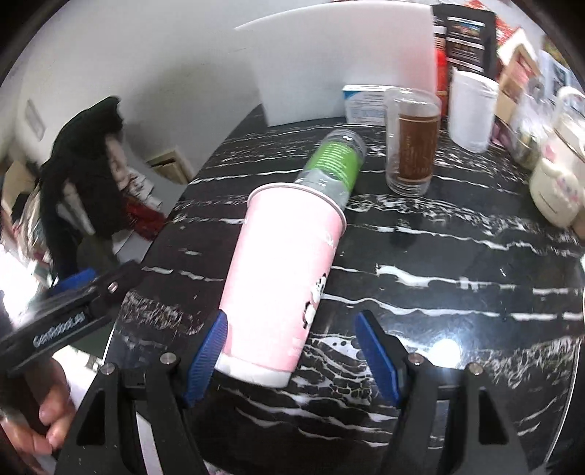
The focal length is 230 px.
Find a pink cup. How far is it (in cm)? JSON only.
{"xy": [293, 228], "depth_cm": 13.9}
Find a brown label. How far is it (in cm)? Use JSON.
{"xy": [419, 132], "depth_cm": 16.5}
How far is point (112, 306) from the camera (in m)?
0.094
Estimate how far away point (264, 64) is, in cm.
32.2
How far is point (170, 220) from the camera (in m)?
0.338
